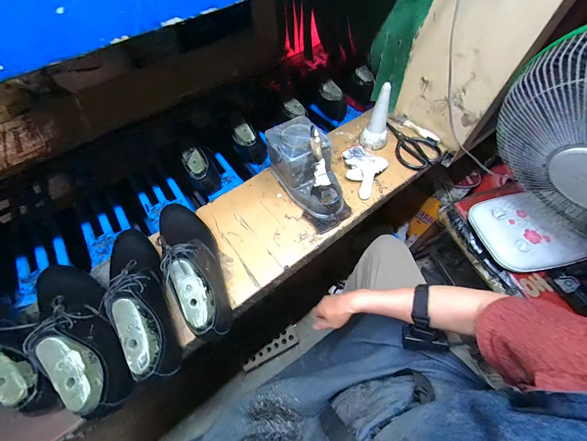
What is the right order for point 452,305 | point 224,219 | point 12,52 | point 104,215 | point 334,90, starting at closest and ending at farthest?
point 12,52
point 452,305
point 224,219
point 104,215
point 334,90

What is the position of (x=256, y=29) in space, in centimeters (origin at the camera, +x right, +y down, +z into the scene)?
(-14.6, -75.5, 97.4)

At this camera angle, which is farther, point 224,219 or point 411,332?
point 224,219

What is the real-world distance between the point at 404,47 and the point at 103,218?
80.8cm

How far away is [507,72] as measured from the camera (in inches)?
16.83

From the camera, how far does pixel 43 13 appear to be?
22.0 centimetres

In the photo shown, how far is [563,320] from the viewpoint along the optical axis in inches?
9.78

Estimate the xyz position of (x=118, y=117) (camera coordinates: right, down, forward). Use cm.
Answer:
(-93.2, -54.5, 130.8)

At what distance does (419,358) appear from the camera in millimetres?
449

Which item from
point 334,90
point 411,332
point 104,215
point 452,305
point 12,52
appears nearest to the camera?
point 12,52

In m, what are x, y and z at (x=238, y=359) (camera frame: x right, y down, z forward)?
(-0.210, 0.527, 0.932)

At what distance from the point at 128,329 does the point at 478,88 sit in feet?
2.42

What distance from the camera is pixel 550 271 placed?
602mm

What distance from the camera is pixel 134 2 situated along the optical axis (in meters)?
0.25

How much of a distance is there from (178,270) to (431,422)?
359 millimetres

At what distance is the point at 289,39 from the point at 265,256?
79.7 cm

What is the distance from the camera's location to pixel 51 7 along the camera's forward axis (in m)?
0.22

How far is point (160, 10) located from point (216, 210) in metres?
0.35

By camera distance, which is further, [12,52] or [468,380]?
[468,380]

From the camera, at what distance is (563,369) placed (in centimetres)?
20.3

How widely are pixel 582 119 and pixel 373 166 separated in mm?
312

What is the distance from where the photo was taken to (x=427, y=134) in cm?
61.7
